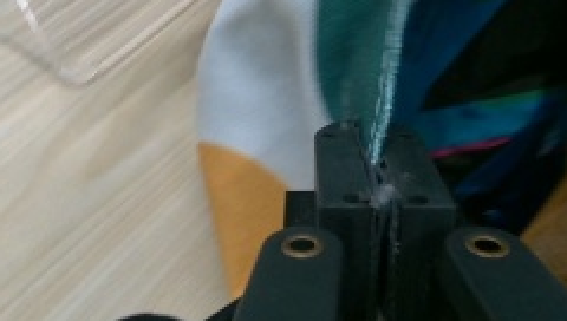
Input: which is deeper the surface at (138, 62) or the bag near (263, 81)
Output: The surface at (138, 62).
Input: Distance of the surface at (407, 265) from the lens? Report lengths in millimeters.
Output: 79 mm.
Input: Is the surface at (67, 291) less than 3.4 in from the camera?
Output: No.
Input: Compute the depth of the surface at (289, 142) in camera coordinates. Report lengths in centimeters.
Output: 14.9 cm.
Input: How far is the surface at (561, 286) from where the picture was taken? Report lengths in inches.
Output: 2.4 in.
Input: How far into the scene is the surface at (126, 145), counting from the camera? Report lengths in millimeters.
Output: 217 mm.
